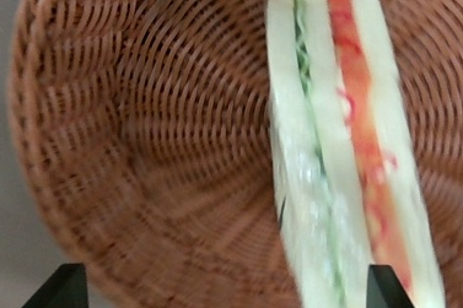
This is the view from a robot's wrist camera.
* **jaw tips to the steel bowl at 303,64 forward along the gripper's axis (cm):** no steel bowl visible
